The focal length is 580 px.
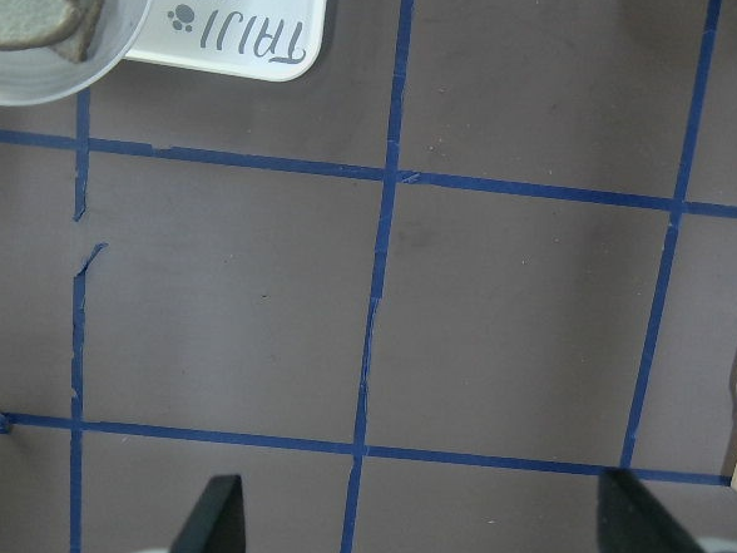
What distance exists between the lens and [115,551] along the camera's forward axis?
529mm

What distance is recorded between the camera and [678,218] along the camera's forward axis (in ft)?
1.56

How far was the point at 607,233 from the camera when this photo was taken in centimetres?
47.8

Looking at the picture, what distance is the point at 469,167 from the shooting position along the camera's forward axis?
0.47 m

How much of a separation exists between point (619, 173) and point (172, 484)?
46.4 cm

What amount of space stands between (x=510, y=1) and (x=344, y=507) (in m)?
0.44

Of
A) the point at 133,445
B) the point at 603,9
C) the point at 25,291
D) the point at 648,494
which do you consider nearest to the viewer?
the point at 648,494

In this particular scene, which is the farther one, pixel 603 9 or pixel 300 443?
pixel 300 443

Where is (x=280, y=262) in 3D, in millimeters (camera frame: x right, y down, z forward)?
(-73, -11, 480)

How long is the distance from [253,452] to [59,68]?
334 mm

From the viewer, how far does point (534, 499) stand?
52.3 cm

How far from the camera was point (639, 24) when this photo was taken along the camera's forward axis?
1.468 feet

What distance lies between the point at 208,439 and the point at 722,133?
0.50 meters

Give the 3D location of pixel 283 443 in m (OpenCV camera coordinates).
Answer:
(-0.074, 0.146, 0.511)

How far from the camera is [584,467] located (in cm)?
51.8

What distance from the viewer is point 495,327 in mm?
493

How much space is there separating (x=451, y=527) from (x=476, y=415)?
0.11 metres

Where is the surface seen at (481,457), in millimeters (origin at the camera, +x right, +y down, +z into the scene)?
(100, 160, 515)

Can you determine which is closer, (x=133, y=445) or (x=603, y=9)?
(x=603, y=9)

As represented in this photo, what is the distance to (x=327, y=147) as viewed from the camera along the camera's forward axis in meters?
0.46

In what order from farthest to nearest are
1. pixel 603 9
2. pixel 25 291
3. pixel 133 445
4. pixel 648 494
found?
pixel 133 445 > pixel 25 291 > pixel 603 9 > pixel 648 494

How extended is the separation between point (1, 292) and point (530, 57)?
18.28 inches

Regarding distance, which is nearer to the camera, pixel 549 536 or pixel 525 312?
pixel 525 312
